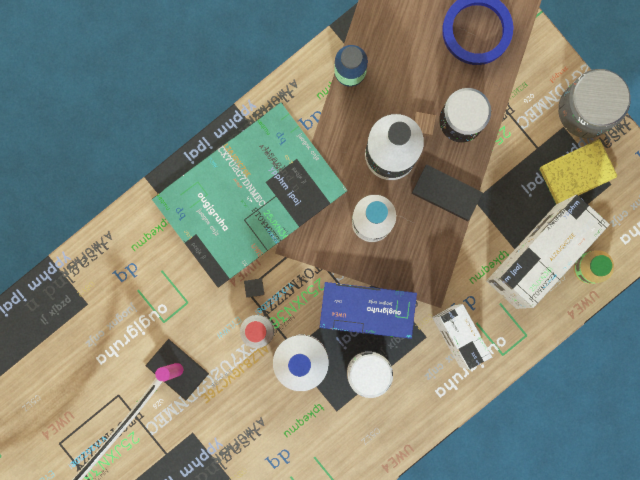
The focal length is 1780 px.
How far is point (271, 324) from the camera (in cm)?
254.9
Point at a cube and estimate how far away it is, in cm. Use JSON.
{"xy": [425, 123], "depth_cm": 260.0}
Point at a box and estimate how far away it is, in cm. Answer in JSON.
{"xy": [368, 310], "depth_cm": 254.2}
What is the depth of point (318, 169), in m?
2.609
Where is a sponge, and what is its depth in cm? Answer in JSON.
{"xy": [578, 171], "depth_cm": 258.9}
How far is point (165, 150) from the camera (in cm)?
329.1
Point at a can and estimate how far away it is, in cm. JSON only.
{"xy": [465, 115], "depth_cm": 250.7}
